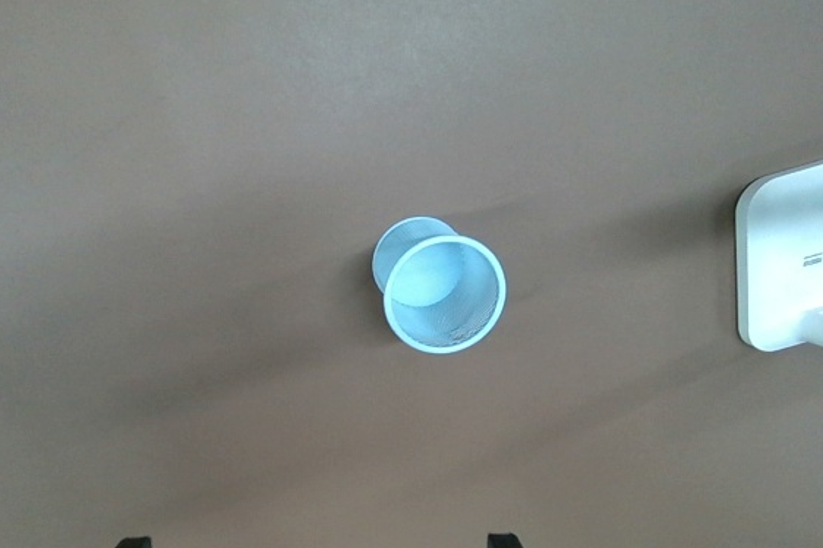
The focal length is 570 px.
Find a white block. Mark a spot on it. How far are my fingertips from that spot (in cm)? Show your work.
Where the fingertips would meet: pixel (320, 544), depth: about 16.4 cm
White block: pixel (782, 263), depth: about 51.2 cm
Forward = object depth - fingertip depth = 51.2 - 16.4 = 34.8 cm
Right of the fingertips: about 39.8 cm
Down from the fingertips: about -12.8 cm
Total distance = sqrt(forward^2 + right^2 + down^2) = sqrt(34.8^2 + 39.8^2 + (-12.8)^2) = 54.4 cm
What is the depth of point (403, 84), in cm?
44.7
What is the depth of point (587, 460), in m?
0.59
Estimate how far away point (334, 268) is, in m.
0.49
